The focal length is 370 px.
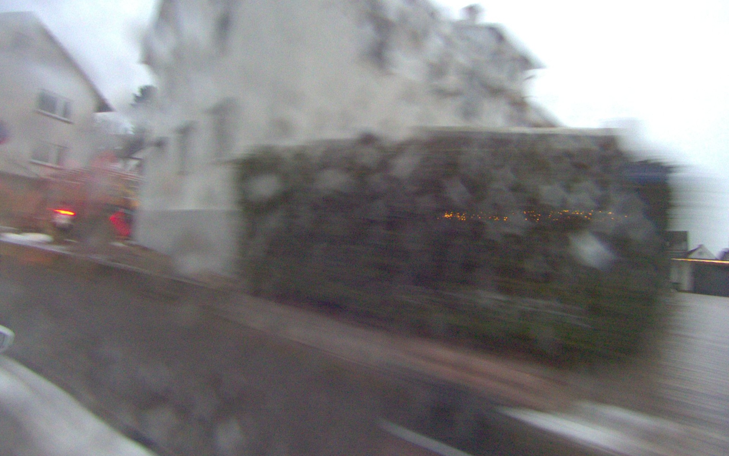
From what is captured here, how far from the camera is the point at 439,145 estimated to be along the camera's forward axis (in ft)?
12.8

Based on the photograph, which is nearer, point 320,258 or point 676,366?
point 320,258

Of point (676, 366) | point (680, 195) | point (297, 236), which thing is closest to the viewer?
point (680, 195)

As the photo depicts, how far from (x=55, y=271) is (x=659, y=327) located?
31.6ft

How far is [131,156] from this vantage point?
46.7 m

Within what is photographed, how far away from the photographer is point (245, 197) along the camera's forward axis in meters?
5.22

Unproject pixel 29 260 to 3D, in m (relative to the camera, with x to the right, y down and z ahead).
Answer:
(-7.19, 0.45, 8.01)

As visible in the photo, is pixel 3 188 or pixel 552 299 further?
pixel 3 188

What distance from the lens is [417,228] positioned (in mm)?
4038

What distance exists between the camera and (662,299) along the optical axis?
3586 mm

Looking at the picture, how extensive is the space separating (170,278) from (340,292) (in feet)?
11.5

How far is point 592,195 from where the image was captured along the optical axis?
3.20m

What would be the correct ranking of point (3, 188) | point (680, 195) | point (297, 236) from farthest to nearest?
point (3, 188), point (297, 236), point (680, 195)

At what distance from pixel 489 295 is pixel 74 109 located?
98.3 feet

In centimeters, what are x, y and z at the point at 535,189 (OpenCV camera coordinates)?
(150, -42, 332)

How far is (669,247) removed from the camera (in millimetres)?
3614

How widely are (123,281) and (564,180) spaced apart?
683 centimetres

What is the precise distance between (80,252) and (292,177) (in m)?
6.11

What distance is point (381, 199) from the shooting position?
14.1ft

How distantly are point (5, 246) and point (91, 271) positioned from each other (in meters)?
3.42

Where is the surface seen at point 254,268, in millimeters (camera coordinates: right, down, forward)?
(-1517, 400, 5077)

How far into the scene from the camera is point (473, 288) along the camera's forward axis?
12.3 ft

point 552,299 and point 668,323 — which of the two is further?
point 668,323
